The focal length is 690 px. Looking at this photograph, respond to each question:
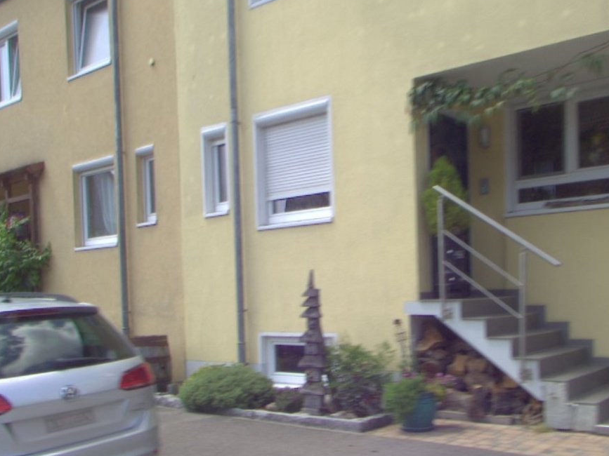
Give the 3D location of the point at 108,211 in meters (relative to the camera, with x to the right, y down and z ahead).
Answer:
(-3.25, -0.24, 11.67)

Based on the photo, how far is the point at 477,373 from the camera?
7.13m

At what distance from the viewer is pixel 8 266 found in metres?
12.0

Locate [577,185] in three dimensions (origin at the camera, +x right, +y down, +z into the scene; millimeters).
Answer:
(3112, -460, 7853)

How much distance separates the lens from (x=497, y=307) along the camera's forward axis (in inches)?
300

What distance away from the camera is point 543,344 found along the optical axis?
7245mm

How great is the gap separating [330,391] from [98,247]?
5.51m

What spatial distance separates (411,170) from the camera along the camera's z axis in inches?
294

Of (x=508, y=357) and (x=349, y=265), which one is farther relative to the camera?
(x=349, y=265)

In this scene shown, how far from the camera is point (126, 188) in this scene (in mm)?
10785

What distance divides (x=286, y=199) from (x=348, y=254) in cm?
127

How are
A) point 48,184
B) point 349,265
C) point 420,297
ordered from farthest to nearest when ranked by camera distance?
point 48,184 → point 349,265 → point 420,297

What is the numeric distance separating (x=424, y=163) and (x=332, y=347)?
234 centimetres

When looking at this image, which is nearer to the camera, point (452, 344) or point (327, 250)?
point (452, 344)

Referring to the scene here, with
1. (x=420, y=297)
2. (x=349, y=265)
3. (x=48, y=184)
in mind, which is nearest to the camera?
(x=420, y=297)

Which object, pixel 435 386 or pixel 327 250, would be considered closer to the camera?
pixel 435 386

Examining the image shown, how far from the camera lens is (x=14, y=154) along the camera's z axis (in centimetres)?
1312

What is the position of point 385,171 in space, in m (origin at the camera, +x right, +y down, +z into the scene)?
(0.90, -0.59, 7.69)

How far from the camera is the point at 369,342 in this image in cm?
772

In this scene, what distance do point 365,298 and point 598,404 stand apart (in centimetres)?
270

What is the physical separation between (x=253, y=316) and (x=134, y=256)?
269 cm

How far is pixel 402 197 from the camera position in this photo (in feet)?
24.7

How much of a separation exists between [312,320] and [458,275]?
1.59 metres
